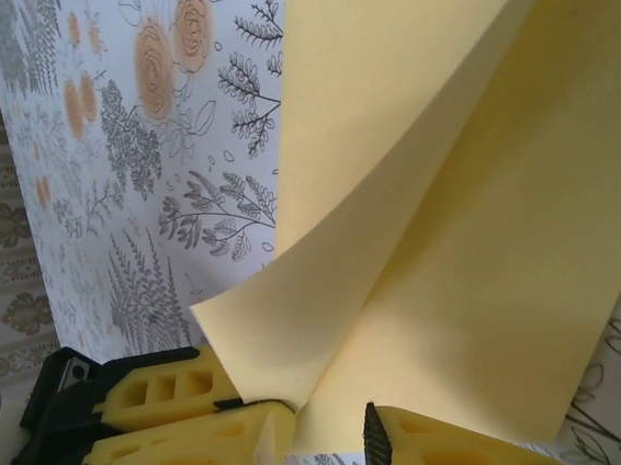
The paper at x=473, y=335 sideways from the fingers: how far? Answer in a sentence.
Laterally, the paper at x=473, y=335 lies away from the gripper tips by 3.4 cm right.

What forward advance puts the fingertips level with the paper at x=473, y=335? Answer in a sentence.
The fingertips would draw even with the paper at x=473, y=335 after a forward move of 1.0 cm.

